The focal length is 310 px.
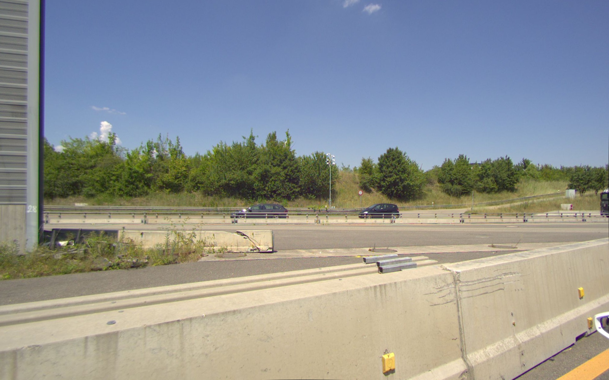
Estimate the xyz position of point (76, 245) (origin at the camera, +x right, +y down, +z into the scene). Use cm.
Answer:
(-484, 107, 658)

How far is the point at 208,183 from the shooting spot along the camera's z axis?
43.9m

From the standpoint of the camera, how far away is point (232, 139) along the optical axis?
46.0m

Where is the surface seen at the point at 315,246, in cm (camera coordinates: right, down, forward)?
(23, 146, 872)

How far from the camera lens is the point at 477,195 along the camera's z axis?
64.1 meters

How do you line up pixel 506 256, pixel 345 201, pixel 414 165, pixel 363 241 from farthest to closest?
1. pixel 414 165
2. pixel 345 201
3. pixel 363 241
4. pixel 506 256

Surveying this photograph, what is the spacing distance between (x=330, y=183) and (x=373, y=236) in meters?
37.0

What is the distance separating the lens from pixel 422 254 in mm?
7717

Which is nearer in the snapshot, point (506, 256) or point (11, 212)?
point (11, 212)

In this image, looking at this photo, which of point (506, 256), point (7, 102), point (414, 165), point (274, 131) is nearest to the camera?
point (7, 102)

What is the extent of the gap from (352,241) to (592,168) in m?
67.5

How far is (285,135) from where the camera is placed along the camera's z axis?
198 feet

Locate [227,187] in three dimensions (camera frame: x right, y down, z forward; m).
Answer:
(-11.21, -0.64, 43.96)

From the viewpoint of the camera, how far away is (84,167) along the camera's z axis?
42.0m

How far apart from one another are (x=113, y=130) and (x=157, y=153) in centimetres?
705

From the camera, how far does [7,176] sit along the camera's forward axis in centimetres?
634

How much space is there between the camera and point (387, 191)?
195 feet

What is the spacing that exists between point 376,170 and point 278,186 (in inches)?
893

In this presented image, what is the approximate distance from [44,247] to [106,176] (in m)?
42.2

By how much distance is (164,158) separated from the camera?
46.7 meters

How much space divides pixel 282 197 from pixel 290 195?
120 centimetres

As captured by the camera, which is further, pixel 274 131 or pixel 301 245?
pixel 274 131

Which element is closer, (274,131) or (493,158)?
(274,131)
